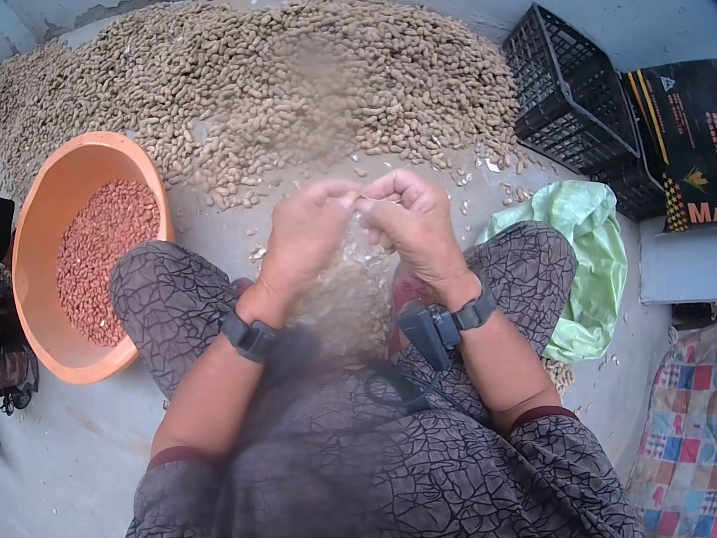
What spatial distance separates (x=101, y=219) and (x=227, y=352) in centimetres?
60.7

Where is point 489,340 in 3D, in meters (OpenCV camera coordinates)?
(0.131, 0.070, 0.281)

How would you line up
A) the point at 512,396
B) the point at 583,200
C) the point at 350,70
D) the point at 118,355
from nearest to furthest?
the point at 512,396, the point at 118,355, the point at 583,200, the point at 350,70

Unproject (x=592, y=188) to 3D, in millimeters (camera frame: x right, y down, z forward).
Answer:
(510, -176, 506)

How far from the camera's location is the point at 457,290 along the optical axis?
26.8cm

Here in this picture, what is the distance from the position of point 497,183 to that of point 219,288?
2.374ft

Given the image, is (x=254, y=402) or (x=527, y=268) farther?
(x=527, y=268)

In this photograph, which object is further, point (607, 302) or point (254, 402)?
point (607, 302)

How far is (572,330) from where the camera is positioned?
54.5cm

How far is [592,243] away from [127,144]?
1021mm

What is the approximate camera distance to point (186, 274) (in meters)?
0.265

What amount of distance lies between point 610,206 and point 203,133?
97.6 centimetres

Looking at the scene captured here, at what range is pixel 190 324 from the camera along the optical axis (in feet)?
0.836

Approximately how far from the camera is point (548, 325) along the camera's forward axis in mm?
318

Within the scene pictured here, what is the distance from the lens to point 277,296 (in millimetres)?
246

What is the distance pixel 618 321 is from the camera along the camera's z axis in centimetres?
76.8

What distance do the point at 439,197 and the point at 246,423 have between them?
0.283 m

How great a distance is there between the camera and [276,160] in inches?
25.50

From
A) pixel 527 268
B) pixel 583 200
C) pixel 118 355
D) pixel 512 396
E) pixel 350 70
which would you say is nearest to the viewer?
pixel 512 396

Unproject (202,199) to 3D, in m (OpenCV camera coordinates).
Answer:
(-0.350, -0.160, 0.620)

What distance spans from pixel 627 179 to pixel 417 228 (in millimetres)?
908

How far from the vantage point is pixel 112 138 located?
424 mm

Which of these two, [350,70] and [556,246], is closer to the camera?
[556,246]
